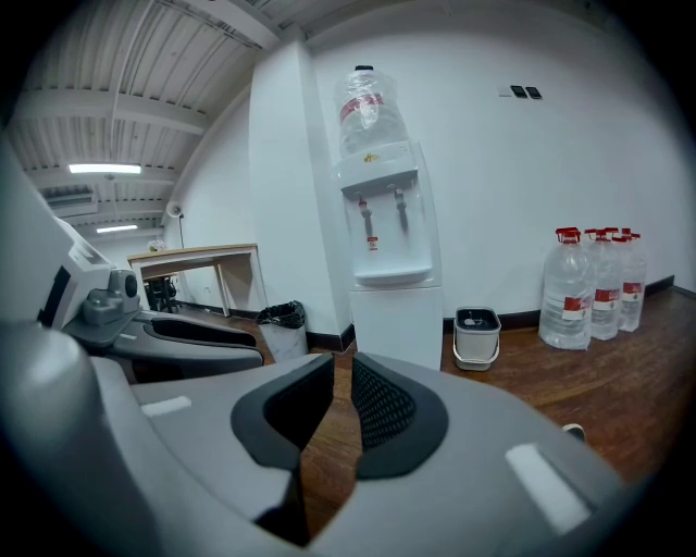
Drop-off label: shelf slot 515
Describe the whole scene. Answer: A white water dispenser with a large bottle on top stands against a white wall, with bins on either side of it. Several large clear bottles with red caps sit on the dark wooden floor to the right, and a table is visible to the left. Grey gripper parts with black pads fill the foreground.
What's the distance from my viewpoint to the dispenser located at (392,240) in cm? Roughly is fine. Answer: 49 centimetres
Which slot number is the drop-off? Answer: The drop-off is shelf slot 515.
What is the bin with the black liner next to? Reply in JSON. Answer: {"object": "bin with black liner", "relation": "next to", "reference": "water dispenser"}
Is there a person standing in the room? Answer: No, nobody is standing there.
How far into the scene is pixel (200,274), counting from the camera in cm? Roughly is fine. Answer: 209 centimetres
